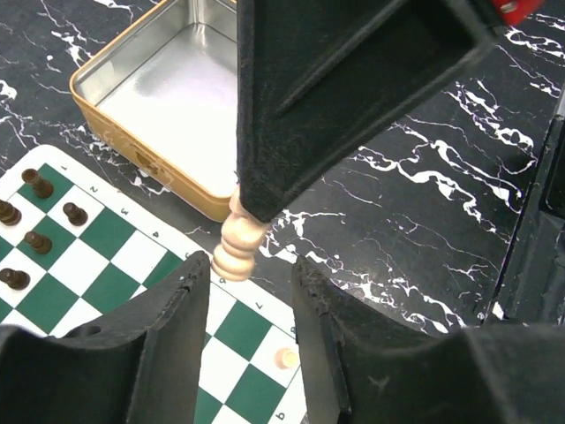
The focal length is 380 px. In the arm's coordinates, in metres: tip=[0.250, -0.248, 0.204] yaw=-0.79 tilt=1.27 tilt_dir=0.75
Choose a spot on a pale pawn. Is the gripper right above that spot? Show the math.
Pale pawn: at (242, 230)
Where the gripper would land: (249, 261)
Offset right in the picture ~ -0.005 m
Offset up in the picture ~ 0.004 m
Picture right, in the arm's axes = (cos(yaw), sin(yaw)) = (cos(-0.79), sin(-0.79)) = (0.704, -0.710)
Picture up, in the arm's axes = (-sin(yaw), cos(yaw)) = (0.710, 0.704)
Move = offset right * picture right + offset up * picture up = -0.005 * (0.704, -0.710) + 0.004 * (0.710, 0.704) = (-0.001, 0.006) m
New position = tip + move = (0.250, -0.248) + (-0.001, 0.006) = (0.249, -0.242) m
Distance to move = sqrt((-0.001)**2 + 0.006**2) = 0.006 m
Lined up (within 0.02 m)? 0.006 < 0.02, so yes
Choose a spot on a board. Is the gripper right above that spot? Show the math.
Board: at (112, 256)
Where the gripper would land: (249, 261)
Offset right in the picture ~ -0.101 m
Offset up in the picture ~ 0.052 m
Picture right, in the arm's axes = (cos(yaw), sin(yaw)) = (cos(-0.79), sin(-0.79)) = (0.704, -0.710)
Picture up, in the arm's axes = (-sin(yaw), cos(yaw)) = (0.710, 0.704)
Move = offset right * picture right + offset up * picture up = -0.101 * (0.704, -0.710) + 0.052 * (0.710, 0.704) = (-0.034, 0.108) m
New position = tip + move = (0.250, -0.248) + (-0.034, 0.108) = (0.216, -0.140) m
Distance to move = sqrt((-0.034)**2 + 0.108**2) = 0.113 m
Lined up (within 0.02 m)? 0.113 >= 0.02, so no
